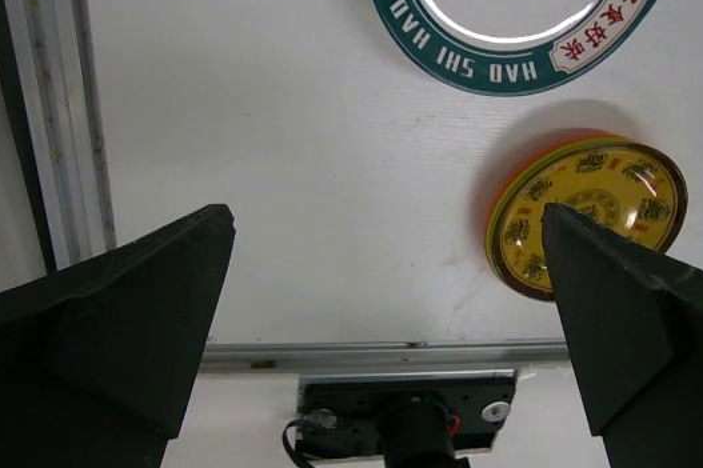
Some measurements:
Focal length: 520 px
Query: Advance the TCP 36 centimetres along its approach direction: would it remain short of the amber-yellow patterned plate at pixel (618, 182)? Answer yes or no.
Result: no
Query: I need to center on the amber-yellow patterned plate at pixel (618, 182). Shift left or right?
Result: right
